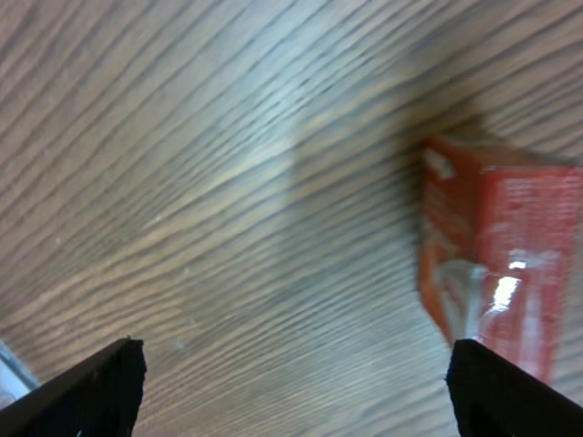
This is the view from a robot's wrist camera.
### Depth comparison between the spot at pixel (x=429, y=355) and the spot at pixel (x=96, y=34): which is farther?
spot at pixel (x=429, y=355)

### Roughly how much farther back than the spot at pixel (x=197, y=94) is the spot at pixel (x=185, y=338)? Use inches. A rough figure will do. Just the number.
2

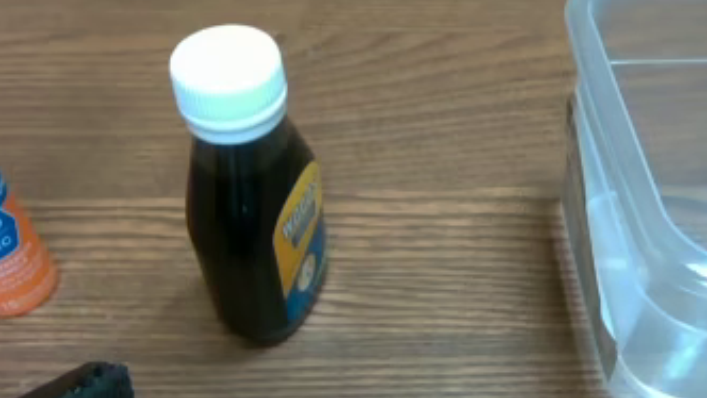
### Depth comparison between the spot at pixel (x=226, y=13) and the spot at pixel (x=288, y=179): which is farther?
spot at pixel (x=226, y=13)

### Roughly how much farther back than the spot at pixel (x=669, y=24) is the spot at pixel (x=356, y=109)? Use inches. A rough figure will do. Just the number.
4

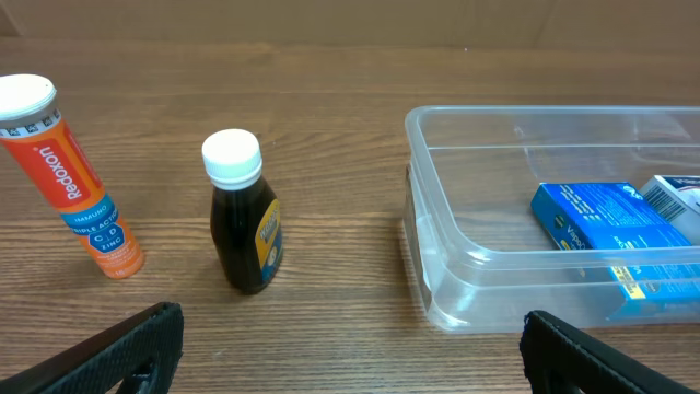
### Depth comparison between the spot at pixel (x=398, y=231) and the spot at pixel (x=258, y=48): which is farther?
spot at pixel (x=258, y=48)

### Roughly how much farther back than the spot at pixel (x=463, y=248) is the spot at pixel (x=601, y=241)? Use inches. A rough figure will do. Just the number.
3

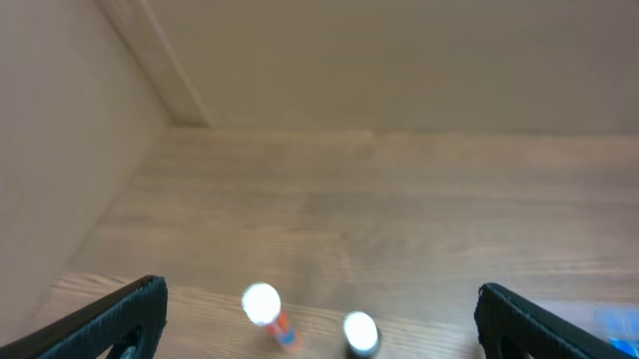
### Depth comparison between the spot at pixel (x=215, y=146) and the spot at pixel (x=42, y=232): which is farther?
spot at pixel (x=215, y=146)

